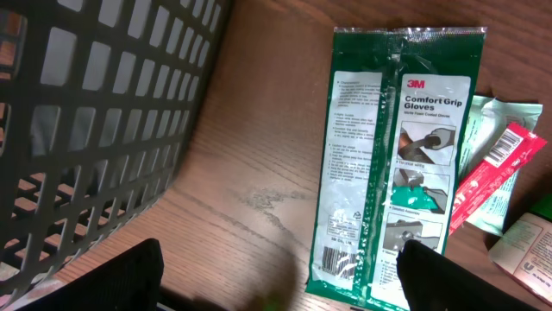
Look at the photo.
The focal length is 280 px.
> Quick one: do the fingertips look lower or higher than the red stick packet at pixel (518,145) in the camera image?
lower
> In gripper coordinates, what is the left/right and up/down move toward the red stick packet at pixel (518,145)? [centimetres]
21.4 centimeters to the right; 2.7 centimeters down
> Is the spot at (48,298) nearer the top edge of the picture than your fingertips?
no
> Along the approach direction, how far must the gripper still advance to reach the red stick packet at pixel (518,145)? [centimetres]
15.5 centimeters
